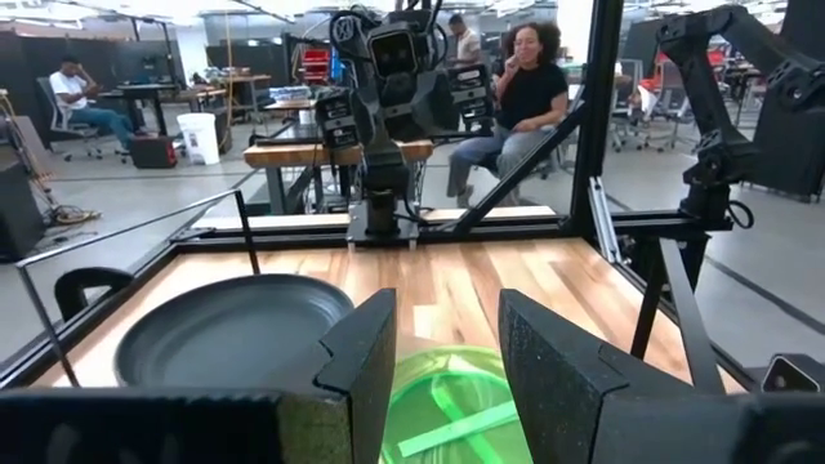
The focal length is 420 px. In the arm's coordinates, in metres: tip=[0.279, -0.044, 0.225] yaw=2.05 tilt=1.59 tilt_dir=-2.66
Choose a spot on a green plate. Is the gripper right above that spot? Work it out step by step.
Green plate: at (451, 387)
Where the gripper would land: below the picture
Error right in the picture ≈ 0.014 m
Error up in the picture ≈ 0.200 m
Picture right, in the arm's axes = (cos(yaw), sin(yaw)) = (cos(2.05), sin(2.05)) = (-0.461, 0.887)
Picture up, in the arm's axes = (-sin(yaw), cos(yaw)) = (-0.887, -0.461)
Move = error right × picture right + error up × picture up = 0.014 × (-0.461, 0.887) + 0.200 × (-0.887, -0.461) = (-0.184, -0.080) m
Goal = tip + move = (0.279, -0.044) + (-0.184, -0.080) = (0.095, -0.124) m
Distance to move = √((-0.184)² + (-0.080)²) = 0.201 m
Lined up (within 0.02 m)? 0.201 ≥ 0.02, so no
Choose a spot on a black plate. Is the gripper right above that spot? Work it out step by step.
Black plate: at (222, 334)
Where the gripper would land: below the picture
Error right in the picture ≈ -0.217 m
Error up in the picture ≈ 0.274 m
Picture right, in the arm's axes = (cos(yaw), sin(yaw)) = (cos(2.05), sin(2.05)) = (-0.461, 0.887)
Picture up, in the arm's axes = (-sin(yaw), cos(yaw)) = (-0.887, -0.461)
Move = error right × picture right + error up × picture up = -0.217 × (-0.461, 0.887) + 0.274 × (-0.887, -0.461) = (-0.143, -0.319) m
Goal = tip + move = (0.279, -0.044) + (-0.143, -0.319) = (0.136, -0.363) m
Distance to move = √((-0.143)² + (-0.319)²) = 0.350 m
Lined up (within 0.02 m)? 0.350 ≥ 0.02, so no
